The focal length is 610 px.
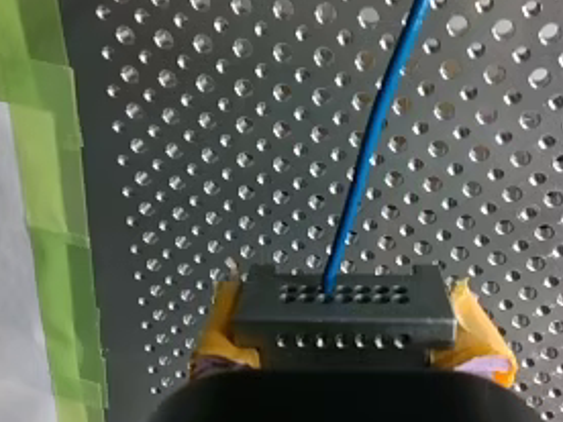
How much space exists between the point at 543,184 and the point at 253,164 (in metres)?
0.149

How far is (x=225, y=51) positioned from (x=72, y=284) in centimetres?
19.5

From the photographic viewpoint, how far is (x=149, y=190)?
35.6cm

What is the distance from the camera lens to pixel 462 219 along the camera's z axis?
0.319m

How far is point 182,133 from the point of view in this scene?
0.332 metres

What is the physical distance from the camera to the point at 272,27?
0.291 meters

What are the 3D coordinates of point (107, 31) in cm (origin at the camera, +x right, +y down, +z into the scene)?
(-8.6, -8.9, 31.4)

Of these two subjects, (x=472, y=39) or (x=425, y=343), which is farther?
(x=472, y=39)

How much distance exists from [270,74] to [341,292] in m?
0.201

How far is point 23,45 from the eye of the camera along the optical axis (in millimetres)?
330

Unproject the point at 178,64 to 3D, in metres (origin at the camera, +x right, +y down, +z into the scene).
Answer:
(-0.051, -0.073, 0.313)

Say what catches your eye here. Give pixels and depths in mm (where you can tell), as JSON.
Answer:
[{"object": "connector", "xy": [345, 317], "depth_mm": 112}, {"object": "green tape", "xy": [31, 160], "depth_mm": 366}, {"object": "blue cable", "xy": [370, 139]}]

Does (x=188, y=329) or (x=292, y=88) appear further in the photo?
(x=188, y=329)

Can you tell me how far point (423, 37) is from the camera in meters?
0.276

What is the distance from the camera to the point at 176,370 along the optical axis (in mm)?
427

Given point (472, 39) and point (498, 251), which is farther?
point (498, 251)

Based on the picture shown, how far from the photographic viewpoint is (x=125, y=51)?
31.7cm

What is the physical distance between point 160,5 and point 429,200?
16.4cm
